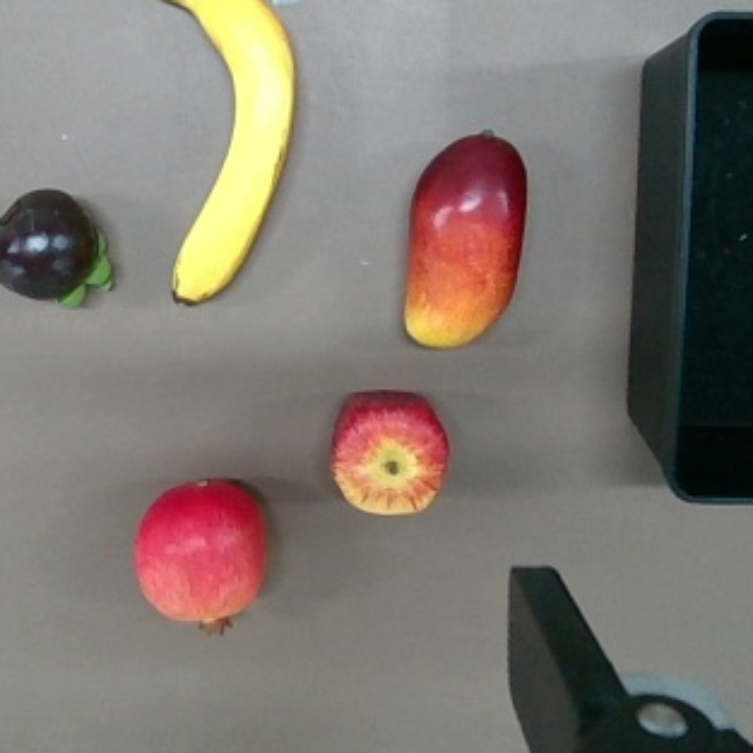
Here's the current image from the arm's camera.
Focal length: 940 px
Query: If this image were projected onto a thin translucent screen, which side of the banana at column 234, row 18 would the apple at column 390, row 434 seem to be on, left or right, to someone standing behind the screen?
Result: Left.
Query: If a cloth is pulled across the picture starting from the left edge, which gets covered first: the banana at column 234, row 18 or the apple at column 390, row 434?
Result: The banana.
Query: To slide the small dark purple fruit at column 46, row 253 to the nearest side edge of the photo, which way should it move, right or left?
Result: Left.
Query: Sorting by position in the frame with the lowest in the image listed first, which of the banana at column 234, row 18 or the apple at column 390, row 434 comes first?
Result: The apple.
